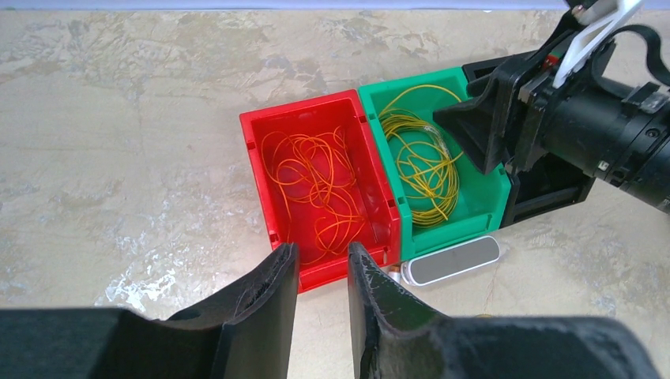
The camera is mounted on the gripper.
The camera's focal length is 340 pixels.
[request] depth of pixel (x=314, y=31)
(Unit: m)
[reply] roughly 0.446 m
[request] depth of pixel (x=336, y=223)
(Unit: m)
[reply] roughly 0.379 m
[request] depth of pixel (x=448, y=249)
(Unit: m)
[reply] roughly 0.360 m
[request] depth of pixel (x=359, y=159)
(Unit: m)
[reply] roughly 0.364 m
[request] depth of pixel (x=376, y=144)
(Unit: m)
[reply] roughly 0.334 m
